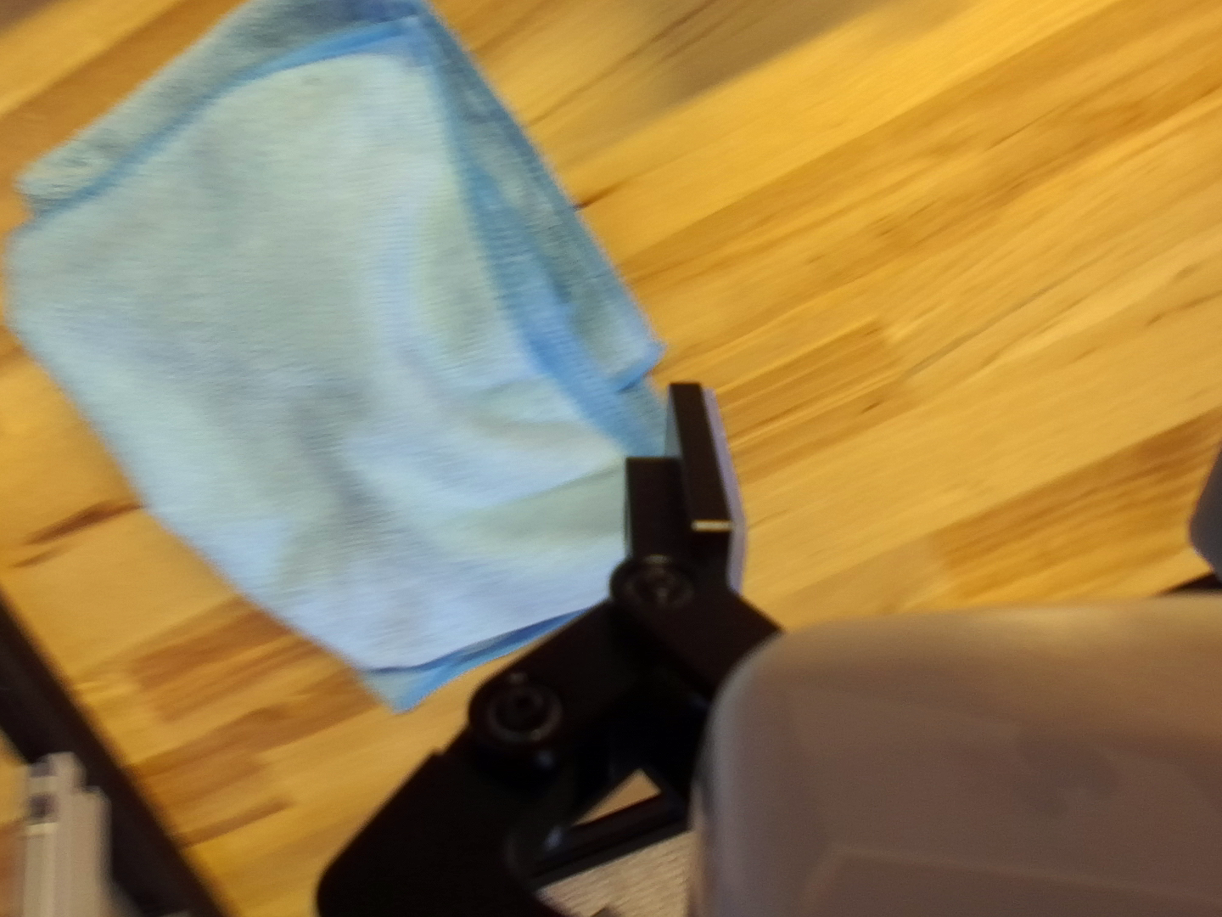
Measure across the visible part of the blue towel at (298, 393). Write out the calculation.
Physical span ≈ 15.8 cm
Edge pixels: (146, 507), (563, 196)
Span in the image = sqrt((563 - 146)^2 + (507 - 196)^2) = 520 px
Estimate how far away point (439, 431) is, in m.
0.25
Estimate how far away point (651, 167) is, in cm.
29.0
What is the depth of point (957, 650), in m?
0.07
